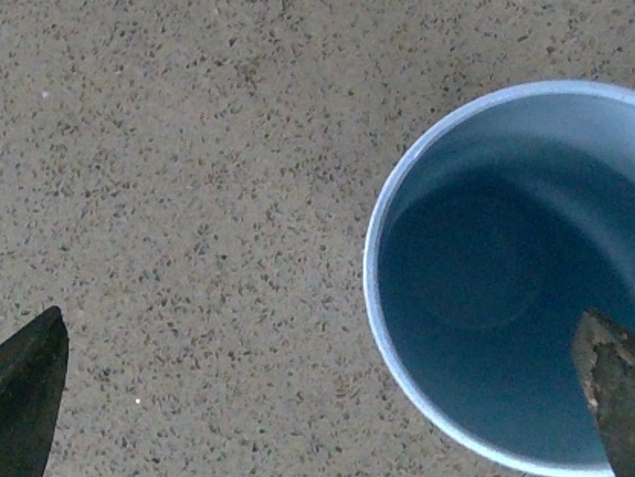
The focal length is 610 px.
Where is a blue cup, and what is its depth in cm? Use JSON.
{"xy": [556, 199], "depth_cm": 19.8}
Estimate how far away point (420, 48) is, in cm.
23.4
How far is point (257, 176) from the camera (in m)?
0.238
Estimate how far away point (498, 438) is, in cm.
12.2
